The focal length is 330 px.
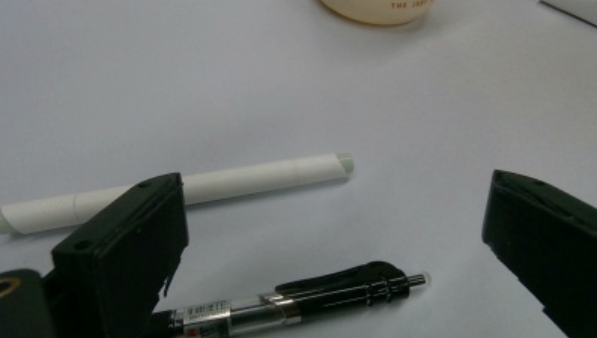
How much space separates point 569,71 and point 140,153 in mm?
301

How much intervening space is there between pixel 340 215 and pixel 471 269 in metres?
0.061

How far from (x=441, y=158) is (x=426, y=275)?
69 millimetres

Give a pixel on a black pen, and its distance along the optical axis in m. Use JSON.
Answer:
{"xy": [298, 304], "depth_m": 0.118}

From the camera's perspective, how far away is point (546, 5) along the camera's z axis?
306 millimetres

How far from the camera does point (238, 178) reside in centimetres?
14.7

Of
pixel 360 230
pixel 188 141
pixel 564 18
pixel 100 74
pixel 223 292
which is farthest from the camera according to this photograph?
pixel 564 18

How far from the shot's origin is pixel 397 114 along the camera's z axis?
0.195m

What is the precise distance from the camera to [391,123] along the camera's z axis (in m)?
0.190

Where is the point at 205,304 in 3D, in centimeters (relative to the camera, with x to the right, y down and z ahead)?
(-3.5, 5.1, 12.4)

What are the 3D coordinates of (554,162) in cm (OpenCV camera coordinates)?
(14.6, -0.3, 18.4)

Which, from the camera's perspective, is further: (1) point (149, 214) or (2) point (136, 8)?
(2) point (136, 8)

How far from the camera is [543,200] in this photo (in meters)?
0.065

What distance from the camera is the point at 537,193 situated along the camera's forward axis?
67 millimetres

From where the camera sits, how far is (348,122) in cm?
18.7

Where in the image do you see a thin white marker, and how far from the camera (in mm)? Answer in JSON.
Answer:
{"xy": [230, 184], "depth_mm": 146}

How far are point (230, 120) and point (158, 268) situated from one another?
0.114 m

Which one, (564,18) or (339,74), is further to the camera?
(564,18)

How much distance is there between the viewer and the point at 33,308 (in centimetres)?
5.1
